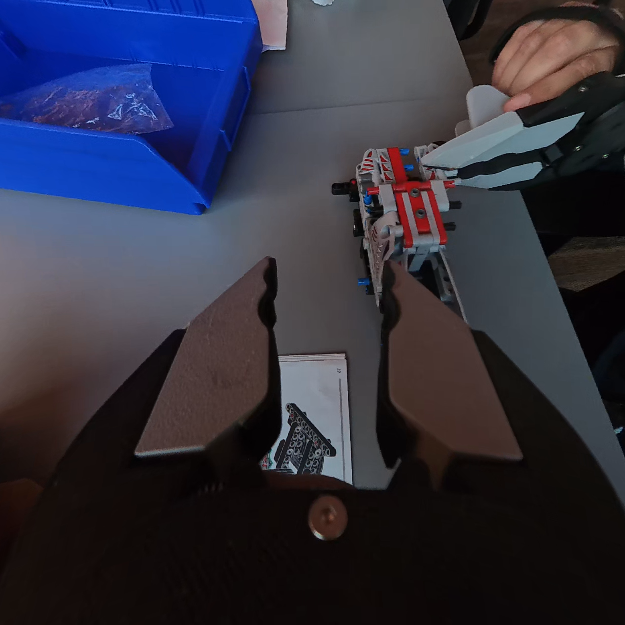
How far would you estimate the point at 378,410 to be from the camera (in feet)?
0.27

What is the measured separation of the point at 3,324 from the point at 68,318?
2.01 inches

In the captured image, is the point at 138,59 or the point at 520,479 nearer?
the point at 520,479

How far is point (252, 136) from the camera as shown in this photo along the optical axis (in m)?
0.32

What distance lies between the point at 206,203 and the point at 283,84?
7.41 inches

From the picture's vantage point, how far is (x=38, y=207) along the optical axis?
1.004 ft

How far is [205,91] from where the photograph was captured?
13.29 inches

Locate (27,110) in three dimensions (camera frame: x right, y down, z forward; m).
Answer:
(-0.274, -0.196, 0.315)

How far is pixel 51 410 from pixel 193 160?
0.21 meters

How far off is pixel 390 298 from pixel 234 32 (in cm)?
35.5

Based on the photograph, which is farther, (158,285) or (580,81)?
(158,285)

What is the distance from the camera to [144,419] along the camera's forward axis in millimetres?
72

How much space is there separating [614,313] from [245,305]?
0.39 m

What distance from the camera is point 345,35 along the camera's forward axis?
358 millimetres

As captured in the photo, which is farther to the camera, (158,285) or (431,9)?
(431,9)

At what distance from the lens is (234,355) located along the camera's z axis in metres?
0.09

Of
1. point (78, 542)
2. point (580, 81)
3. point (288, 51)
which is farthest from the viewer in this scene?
point (288, 51)

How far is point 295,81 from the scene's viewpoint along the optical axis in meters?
0.34

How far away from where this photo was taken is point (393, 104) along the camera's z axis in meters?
0.33

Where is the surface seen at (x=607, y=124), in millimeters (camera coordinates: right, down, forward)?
(198, -126, 197)

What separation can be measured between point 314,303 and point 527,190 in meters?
0.31

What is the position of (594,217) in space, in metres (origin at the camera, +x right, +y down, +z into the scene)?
(0.342, -0.116, 0.365)

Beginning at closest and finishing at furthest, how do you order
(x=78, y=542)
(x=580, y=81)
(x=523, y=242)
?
(x=78, y=542)
(x=580, y=81)
(x=523, y=242)
